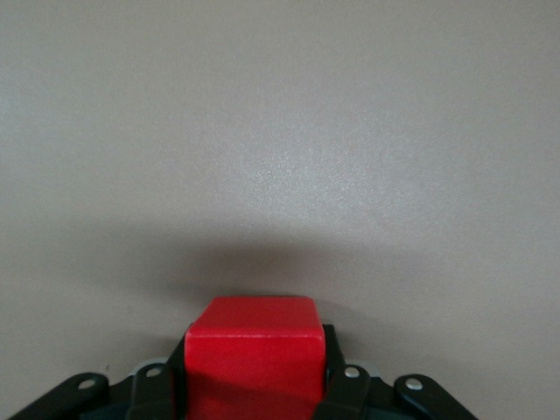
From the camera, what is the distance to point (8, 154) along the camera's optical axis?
0.171 m

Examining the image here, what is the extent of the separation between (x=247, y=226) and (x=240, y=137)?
44mm

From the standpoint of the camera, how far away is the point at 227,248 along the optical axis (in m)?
0.171

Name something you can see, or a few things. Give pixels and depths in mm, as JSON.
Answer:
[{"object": "red block", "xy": [254, 359], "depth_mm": 119}]

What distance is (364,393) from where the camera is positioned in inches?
4.08

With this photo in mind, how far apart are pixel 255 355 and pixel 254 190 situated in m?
0.080

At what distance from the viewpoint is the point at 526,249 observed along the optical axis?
16.9 cm

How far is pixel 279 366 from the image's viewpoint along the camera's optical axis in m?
0.119

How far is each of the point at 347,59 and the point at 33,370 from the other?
0.224 metres

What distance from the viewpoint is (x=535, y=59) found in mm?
169

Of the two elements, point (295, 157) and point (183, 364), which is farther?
point (295, 157)

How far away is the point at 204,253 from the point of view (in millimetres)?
171

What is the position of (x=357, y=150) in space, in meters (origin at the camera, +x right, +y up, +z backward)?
(0.037, 0.031, -0.170)

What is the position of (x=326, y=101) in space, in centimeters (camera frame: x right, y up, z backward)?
(2.2, 5.7, -17.0)

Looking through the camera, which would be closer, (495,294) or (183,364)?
(183,364)

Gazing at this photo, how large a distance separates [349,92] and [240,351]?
0.130 metres

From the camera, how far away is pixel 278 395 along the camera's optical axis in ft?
0.393
